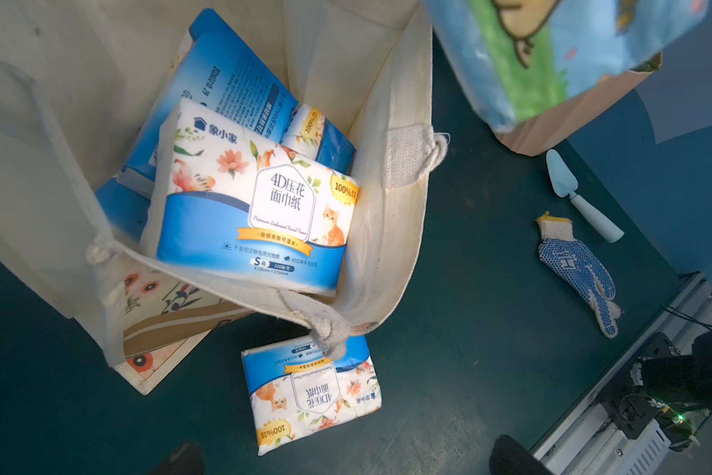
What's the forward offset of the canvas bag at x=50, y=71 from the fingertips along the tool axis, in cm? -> 15.8
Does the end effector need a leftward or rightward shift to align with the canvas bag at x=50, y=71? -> left
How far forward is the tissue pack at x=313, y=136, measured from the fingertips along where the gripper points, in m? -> 0.214
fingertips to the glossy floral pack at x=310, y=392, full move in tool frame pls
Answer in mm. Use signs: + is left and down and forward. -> [+33, +132, +134]
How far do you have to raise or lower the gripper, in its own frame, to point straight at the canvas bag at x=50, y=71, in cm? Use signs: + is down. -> -11.0
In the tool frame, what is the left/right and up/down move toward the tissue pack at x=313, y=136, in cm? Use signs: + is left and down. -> [+2.8, -7.0]
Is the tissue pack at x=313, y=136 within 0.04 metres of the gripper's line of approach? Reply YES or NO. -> NO
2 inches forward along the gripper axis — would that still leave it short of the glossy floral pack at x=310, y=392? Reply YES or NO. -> YES
